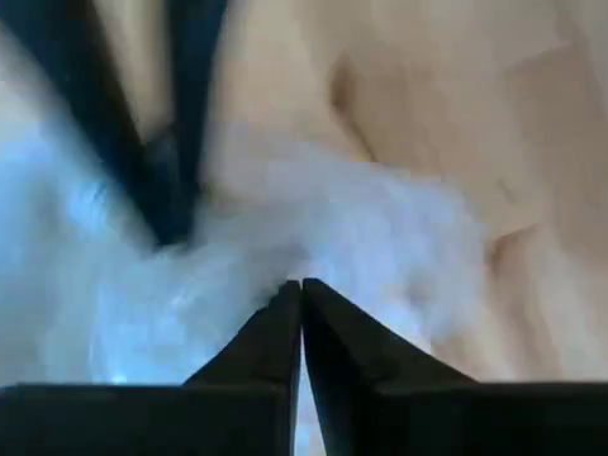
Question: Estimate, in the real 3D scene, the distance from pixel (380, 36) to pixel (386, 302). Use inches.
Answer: ~5.2 in

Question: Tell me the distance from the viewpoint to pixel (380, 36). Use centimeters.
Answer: ~21.0 cm

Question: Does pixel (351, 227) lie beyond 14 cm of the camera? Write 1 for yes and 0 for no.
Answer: 1

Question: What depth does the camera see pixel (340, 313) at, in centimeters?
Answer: ~8.3 cm

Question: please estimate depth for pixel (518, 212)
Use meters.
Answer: ~0.215 m

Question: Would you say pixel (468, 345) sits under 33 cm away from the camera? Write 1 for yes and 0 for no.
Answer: 1

